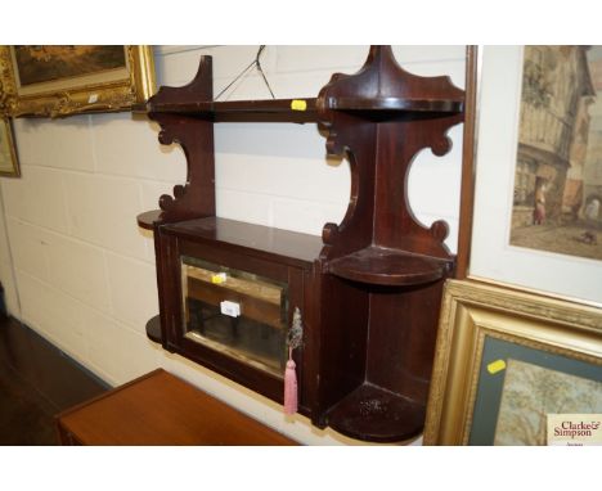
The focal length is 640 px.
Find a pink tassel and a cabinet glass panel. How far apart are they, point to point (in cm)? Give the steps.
Pink tassel: pixel (290, 386), depth: about 102.2 cm
Cabinet glass panel: pixel (236, 312), depth: about 112.0 cm
Difference in the image plane: about 14.3 cm
Depth difference = 112.0 - 102.2 = 9.8 cm
Straight-line distance = sqrt(difference in the image plane^2 + depth difference^2) = sqrt(14.3^2 + 9.8^2) = 17.3 cm
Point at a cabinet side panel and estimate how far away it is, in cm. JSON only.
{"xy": [342, 338], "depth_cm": 103.7}
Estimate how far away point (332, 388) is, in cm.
103.8
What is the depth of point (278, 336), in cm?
106.8
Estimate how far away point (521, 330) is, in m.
0.88
